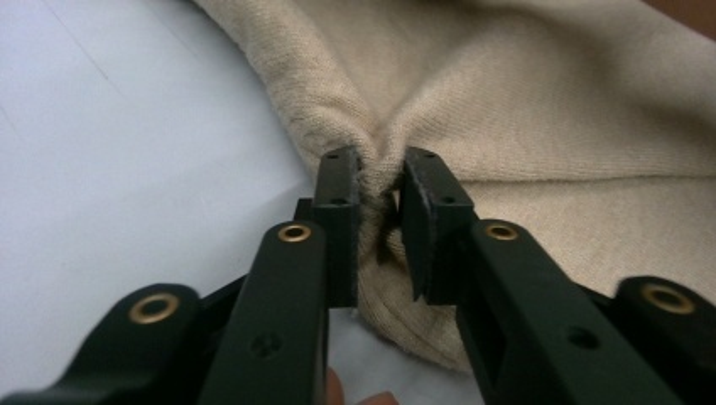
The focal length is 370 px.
**How far does the spot at pixel (696, 198) lie from the point of view of this shot in cm?**
12.7 cm

**Please report the distance between the lens and the sweater located at (522, 102). (in cm)**
12.8 cm

**So how far is the spot at pixel (282, 233) from the spot at pixel (76, 137) in cm?**
9.3 cm

**Distance from camera to the spot at pixel (159, 73): does it exceed 30 cm?**
no

**Report the depth value at the spot at pixel (282, 233). (in cm)**
6.9 cm

